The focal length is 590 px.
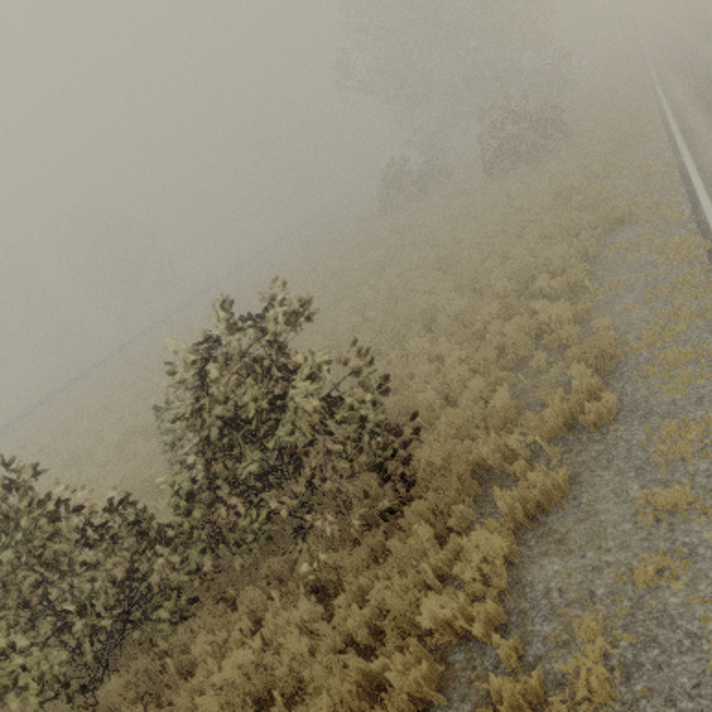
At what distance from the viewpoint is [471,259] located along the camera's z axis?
17.8 m

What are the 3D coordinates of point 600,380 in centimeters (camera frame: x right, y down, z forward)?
(332, 33, 809)

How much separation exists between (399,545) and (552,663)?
7.75 ft

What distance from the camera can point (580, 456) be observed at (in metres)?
7.56

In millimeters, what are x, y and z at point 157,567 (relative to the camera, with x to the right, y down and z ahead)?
(-2580, 2736, 7681)

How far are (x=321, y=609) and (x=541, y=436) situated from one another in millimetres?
3678

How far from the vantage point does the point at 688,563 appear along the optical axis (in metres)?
5.40

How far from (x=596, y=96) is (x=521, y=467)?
34.2 meters

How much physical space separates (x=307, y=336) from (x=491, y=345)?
8.92m

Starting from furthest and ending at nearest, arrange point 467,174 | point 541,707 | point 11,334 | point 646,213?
point 11,334
point 467,174
point 646,213
point 541,707

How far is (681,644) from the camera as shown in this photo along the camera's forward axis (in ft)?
15.9

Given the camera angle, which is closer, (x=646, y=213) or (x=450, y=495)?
(x=450, y=495)

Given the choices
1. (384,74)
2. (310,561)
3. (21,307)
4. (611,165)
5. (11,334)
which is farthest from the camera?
(21,307)

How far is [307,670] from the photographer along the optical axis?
6508 millimetres

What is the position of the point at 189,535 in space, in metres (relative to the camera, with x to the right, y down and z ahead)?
(-2.36, 2.53, 8.35)

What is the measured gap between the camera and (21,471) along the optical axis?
757cm

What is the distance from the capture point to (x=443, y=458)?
348 inches

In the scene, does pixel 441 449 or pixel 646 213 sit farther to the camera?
pixel 646 213

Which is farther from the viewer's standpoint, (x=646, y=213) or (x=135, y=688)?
(x=646, y=213)

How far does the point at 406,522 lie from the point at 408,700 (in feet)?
7.47

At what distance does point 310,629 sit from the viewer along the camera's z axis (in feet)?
24.5

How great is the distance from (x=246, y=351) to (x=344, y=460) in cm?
244

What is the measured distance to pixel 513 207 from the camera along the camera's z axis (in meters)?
20.8
